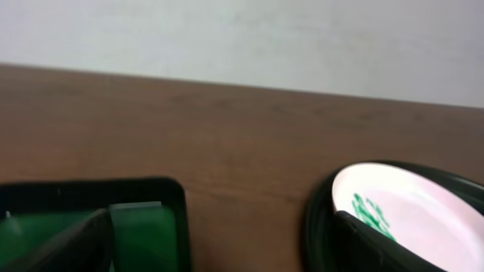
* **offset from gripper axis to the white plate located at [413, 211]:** right: 23.8 cm, down: 16.3 cm
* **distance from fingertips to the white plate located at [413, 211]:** 34.0 cm
